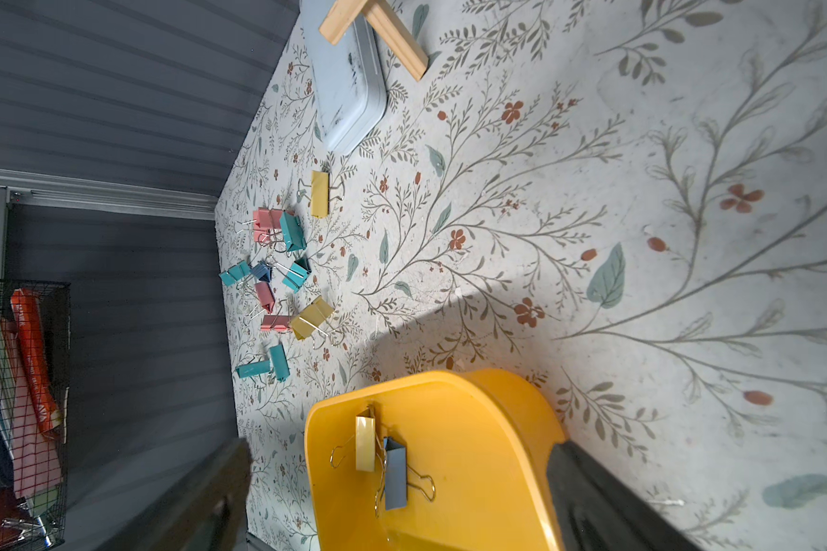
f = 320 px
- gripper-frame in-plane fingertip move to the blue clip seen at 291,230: 15.7 cm to the left, 5.6 cm down
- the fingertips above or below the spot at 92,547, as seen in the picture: above
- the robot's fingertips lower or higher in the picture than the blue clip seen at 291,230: lower
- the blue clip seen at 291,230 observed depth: 44.2 cm
